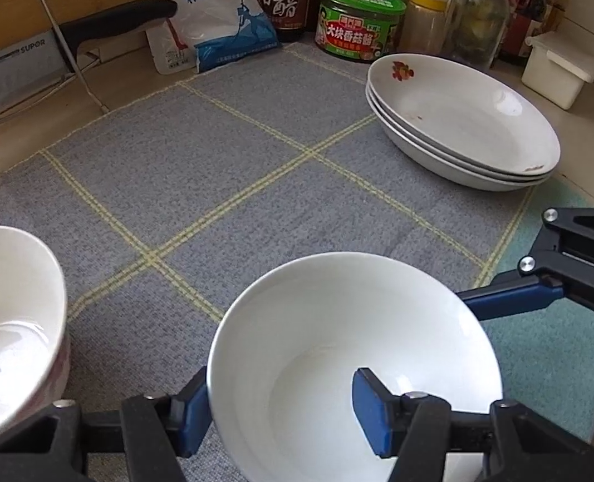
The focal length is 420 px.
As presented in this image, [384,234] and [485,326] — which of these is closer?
[485,326]

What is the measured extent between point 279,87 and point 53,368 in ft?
1.093

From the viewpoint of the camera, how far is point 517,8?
1.718 ft

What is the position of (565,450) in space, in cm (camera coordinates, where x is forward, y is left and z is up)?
(6.4, -5.6, -4.2)

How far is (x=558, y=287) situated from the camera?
14.3 cm

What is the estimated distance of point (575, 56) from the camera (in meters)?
0.494

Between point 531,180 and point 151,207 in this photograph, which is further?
point 531,180

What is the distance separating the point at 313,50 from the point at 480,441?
466 mm

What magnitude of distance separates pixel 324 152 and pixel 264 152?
4.7cm

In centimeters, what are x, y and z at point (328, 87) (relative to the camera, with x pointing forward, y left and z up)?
(40.0, -3.2, 15.7)

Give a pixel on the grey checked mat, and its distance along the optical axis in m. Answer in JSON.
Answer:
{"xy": [204, 183], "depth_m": 0.280}

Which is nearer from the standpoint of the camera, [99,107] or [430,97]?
[99,107]

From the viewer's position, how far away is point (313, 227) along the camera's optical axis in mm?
263

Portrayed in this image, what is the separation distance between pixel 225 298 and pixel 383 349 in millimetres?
91

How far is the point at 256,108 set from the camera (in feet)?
1.165

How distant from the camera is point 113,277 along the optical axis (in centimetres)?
21.7

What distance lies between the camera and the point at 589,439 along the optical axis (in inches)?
7.10

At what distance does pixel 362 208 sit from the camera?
282 millimetres
